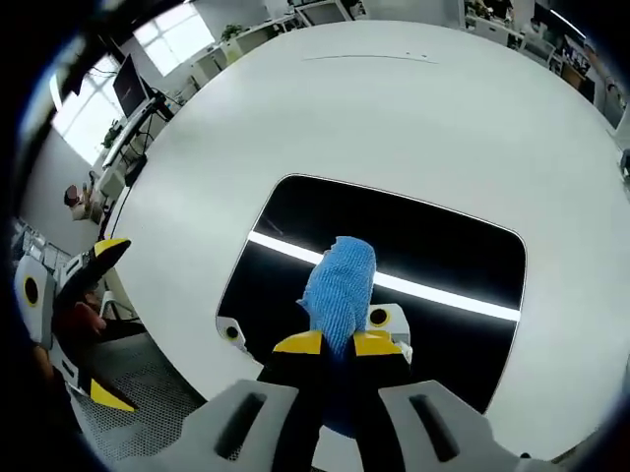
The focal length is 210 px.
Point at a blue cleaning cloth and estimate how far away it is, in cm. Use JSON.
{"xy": [338, 292], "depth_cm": 10.2}
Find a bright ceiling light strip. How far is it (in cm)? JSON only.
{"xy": [425, 292], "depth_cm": 12.4}
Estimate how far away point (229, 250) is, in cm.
17.9
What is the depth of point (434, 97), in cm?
20.0
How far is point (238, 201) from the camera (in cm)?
19.9
